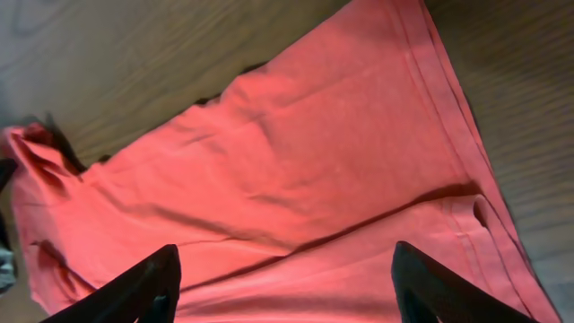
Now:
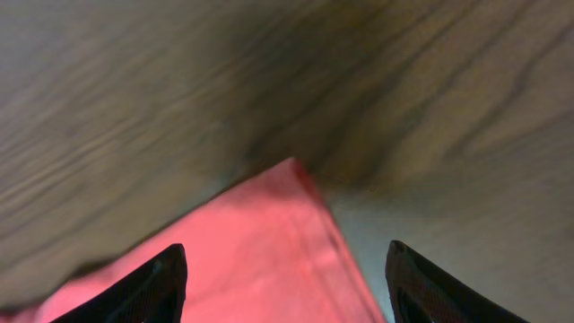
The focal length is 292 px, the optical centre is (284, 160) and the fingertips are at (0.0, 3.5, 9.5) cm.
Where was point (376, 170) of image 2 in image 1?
out of view
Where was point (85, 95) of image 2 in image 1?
out of view
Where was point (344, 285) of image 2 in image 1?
[434, 70]
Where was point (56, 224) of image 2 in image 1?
[229, 42]
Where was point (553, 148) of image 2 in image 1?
out of view
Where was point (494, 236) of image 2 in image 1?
out of view
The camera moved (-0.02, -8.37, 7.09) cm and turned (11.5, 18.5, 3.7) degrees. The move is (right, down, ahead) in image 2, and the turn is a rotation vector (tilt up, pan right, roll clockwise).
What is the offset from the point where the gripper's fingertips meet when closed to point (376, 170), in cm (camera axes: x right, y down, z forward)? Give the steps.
Same point in image 1: out of view, so can't triangulate
Estimated depth ≈ 13.9 cm
Right of the camera = (x - centre x) × depth / focal length = (376 - 284) × 13.9 / 292 = 4.4 cm
Down from the camera = (y - centre y) × depth / focal length = (170 - 160) × 13.9 / 292 = 0.5 cm
Offset = (right, down, depth) - fingertips = (4.4, 0.5, 13.9) - (0.0, 3.5, 9.5) = (4.4, -3.0, 4.4) cm
Would the fingertips close on that exact spot? no
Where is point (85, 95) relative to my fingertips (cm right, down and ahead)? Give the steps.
Same point in image 1: out of view, so can't triangulate
Estimated depth ≈ 16.2 cm
Right of the camera ≈ -11.2 cm
Down from the camera ≈ -3.6 cm
Offset = (right, down, depth) - fingertips = (-11.2, -3.6, 16.2) - (0.0, 3.5, 9.5) = (-11.2, -7.1, 6.7) cm
Would the fingertips close on that exact spot? no
